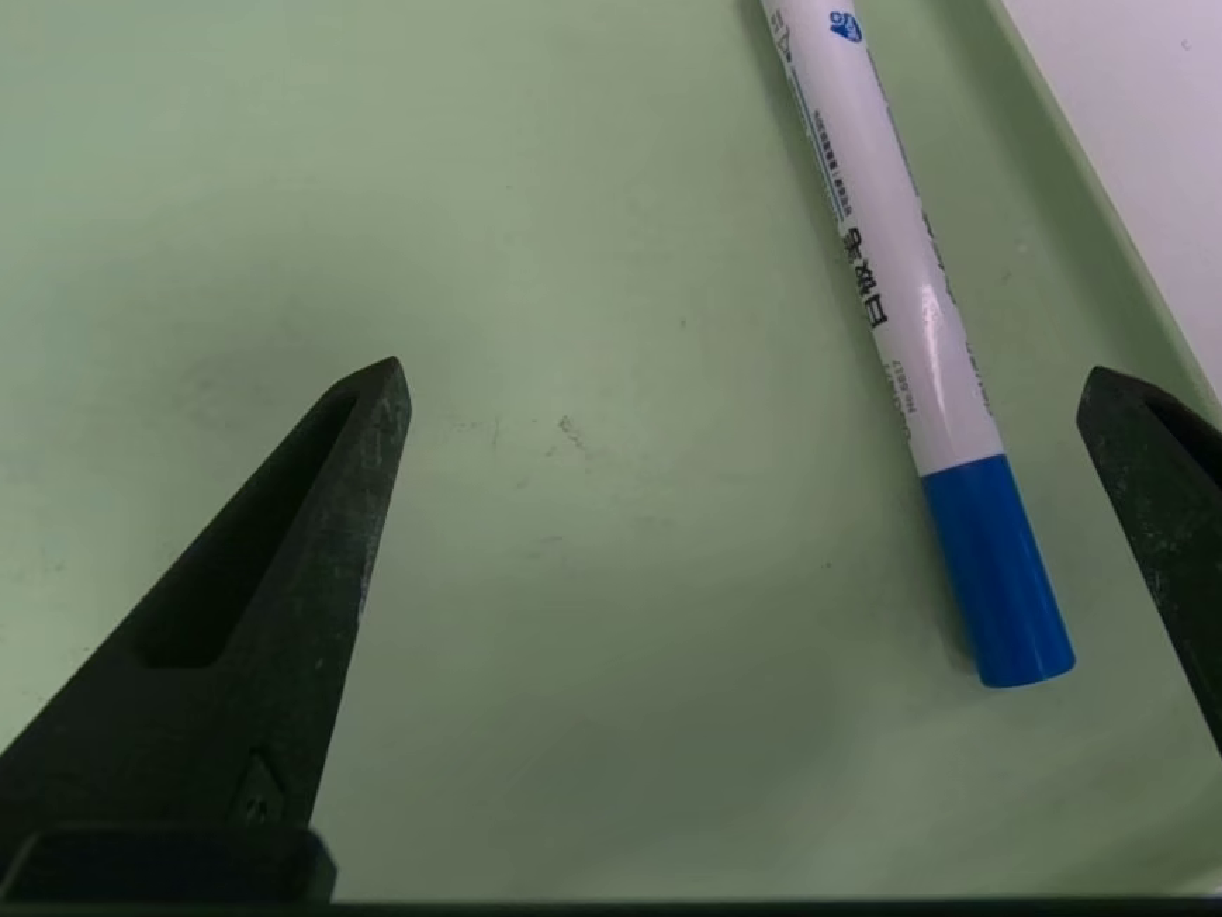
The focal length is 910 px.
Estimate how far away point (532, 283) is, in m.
0.177
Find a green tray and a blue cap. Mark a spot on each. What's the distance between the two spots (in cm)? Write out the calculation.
Green tray: at (197, 186), depth ≈ 18.0 cm
Blue cap: at (999, 571), depth ≈ 15.4 cm
Difference in the image plane ≈ 16.7 cm
Depth difference = 18.0 − 15.4 = 2.6 cm
Distance = √(difference in the image plane² + depth difference²) = √(16.7² + 2.6²) = 16.9 cm
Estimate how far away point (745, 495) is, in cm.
17.0
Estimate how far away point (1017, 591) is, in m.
0.153
